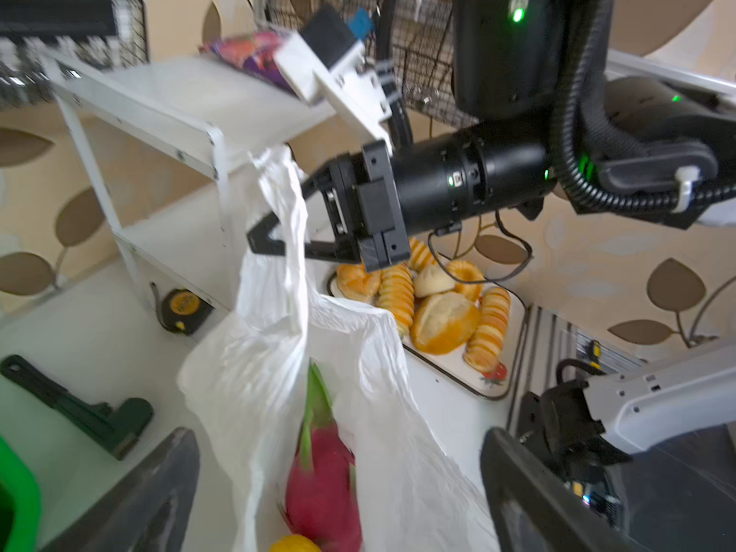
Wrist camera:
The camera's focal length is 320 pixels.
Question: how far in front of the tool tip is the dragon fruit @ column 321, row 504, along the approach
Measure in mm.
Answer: 126 mm

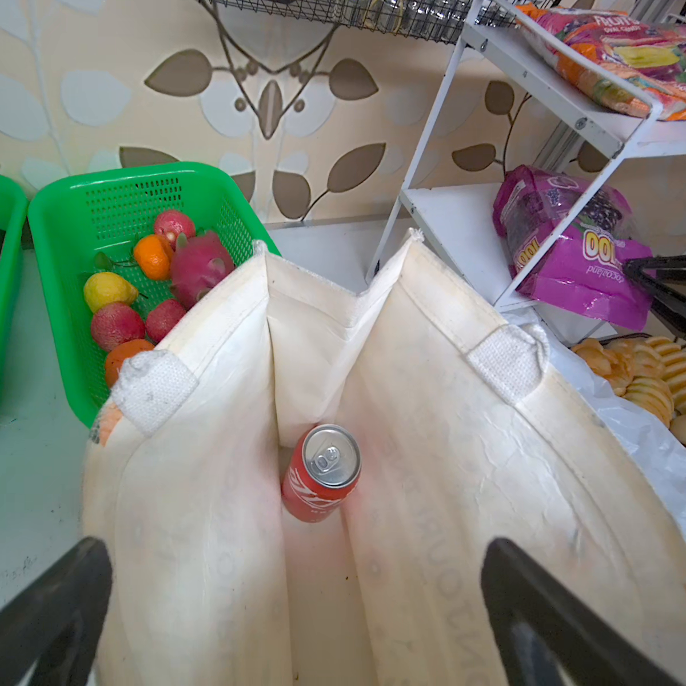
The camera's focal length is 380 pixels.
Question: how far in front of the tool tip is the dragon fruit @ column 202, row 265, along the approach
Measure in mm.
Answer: 398 mm

